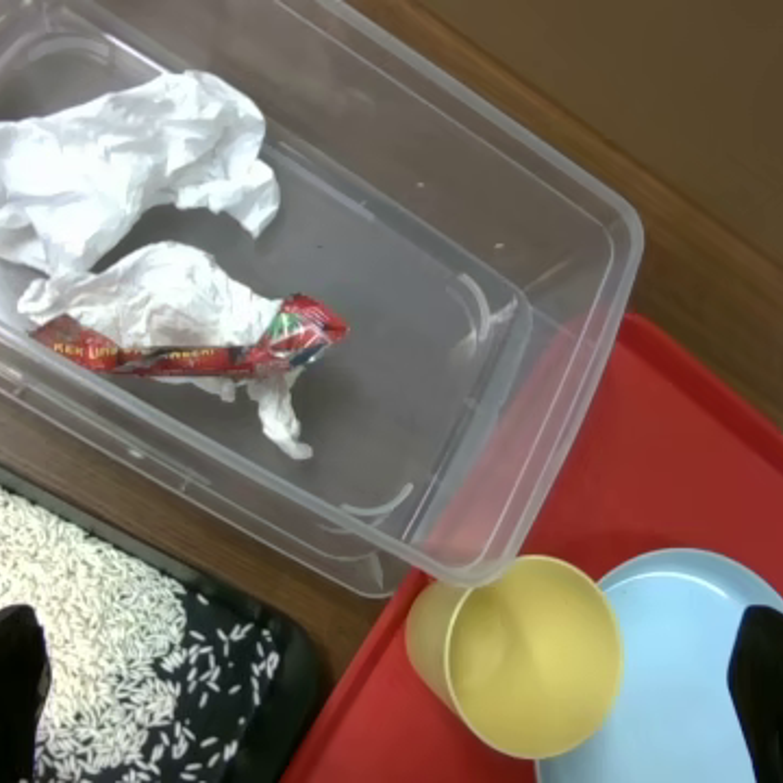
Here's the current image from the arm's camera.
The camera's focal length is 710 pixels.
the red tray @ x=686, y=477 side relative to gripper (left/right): Right
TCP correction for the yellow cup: Right: 2 inches, down: 7 inches
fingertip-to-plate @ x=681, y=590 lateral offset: Right: 6 inches
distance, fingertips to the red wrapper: 9 inches
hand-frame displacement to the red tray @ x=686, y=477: Right: 7 inches, down: 6 inches, forward: 11 inches
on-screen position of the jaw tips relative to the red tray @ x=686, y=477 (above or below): Below
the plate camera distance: 16 inches
